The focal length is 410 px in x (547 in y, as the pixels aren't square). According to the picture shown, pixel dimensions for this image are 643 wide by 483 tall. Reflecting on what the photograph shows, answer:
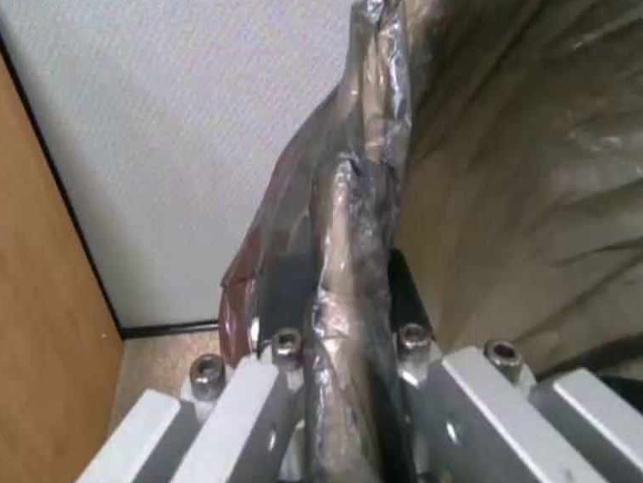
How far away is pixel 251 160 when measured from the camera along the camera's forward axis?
0.43 m

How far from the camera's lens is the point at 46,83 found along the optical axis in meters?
0.35

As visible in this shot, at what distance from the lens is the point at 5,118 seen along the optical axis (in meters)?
0.35

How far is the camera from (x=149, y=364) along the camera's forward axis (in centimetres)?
57.0

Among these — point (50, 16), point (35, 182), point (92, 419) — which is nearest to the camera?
point (50, 16)

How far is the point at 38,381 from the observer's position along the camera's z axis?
1.249 ft

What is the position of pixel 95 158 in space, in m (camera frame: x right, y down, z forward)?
(-0.228, -0.062, 0.404)

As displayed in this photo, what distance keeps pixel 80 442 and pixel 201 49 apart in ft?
1.15

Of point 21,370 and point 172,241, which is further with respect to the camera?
point 172,241

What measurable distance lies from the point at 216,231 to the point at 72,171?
157 mm

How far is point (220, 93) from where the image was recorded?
383mm

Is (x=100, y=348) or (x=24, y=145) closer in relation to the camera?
(x=24, y=145)

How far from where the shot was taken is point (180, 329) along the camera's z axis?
1.911 ft

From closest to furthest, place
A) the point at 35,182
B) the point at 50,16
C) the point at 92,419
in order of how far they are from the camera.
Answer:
1. the point at 50,16
2. the point at 35,182
3. the point at 92,419

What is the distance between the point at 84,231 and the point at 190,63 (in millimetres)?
209

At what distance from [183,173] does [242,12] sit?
147mm

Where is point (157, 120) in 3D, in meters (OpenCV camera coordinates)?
(-0.157, -0.087, 0.389)

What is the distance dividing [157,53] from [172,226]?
16.0 centimetres

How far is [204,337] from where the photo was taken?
58.8cm

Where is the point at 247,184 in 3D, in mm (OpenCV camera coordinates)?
(-80, -46, 447)

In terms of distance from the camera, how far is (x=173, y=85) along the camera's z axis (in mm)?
372

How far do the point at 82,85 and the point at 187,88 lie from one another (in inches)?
3.71

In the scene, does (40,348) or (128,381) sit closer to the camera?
(40,348)
